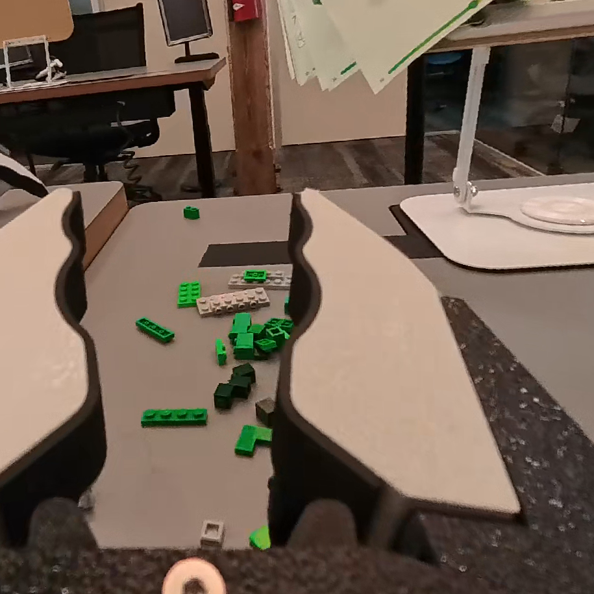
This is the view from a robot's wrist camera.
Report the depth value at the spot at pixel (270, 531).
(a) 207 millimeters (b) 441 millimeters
(a) 207 millimeters
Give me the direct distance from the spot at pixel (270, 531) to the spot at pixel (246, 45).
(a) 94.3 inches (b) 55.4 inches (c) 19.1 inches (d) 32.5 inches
(a) 94.3 inches
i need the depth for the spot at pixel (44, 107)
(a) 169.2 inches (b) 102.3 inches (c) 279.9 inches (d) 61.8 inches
(d) 61.8 inches
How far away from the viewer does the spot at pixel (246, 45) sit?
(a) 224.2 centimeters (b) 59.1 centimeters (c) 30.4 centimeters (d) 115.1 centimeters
(a) 224.2 centimeters
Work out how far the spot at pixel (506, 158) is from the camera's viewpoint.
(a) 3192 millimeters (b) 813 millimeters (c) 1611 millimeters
(a) 3192 millimeters
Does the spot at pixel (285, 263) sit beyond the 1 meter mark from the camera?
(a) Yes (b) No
(b) No
